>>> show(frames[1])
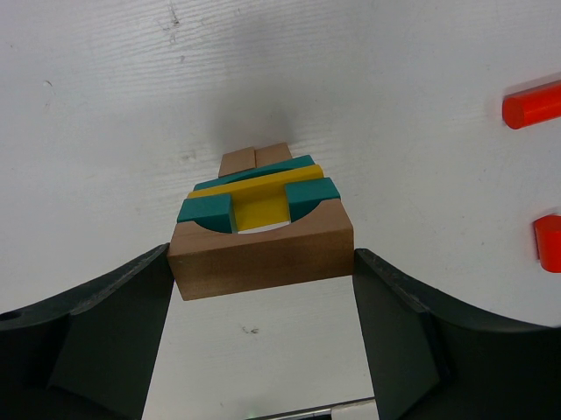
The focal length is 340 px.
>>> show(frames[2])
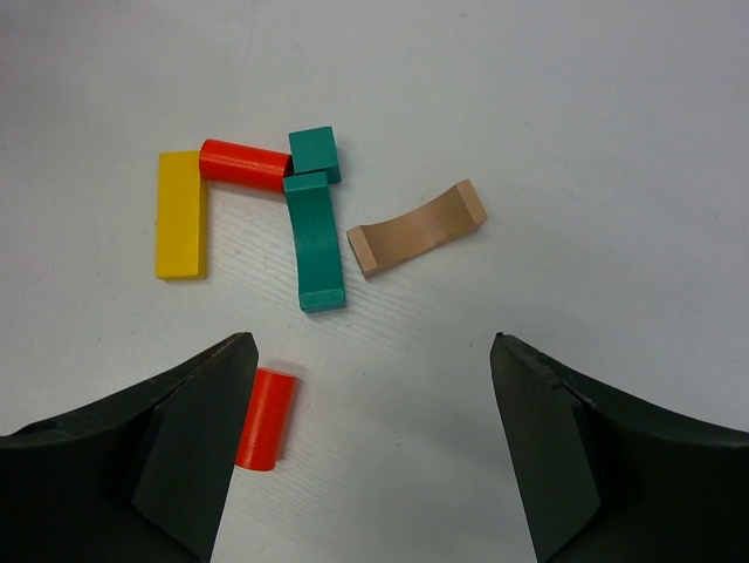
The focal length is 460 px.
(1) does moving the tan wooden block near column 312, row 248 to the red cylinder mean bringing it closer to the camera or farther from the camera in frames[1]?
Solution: Farther
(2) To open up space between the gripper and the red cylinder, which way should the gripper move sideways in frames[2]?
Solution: Right
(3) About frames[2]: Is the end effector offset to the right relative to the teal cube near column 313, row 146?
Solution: Yes
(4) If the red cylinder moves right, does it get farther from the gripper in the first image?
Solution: Yes
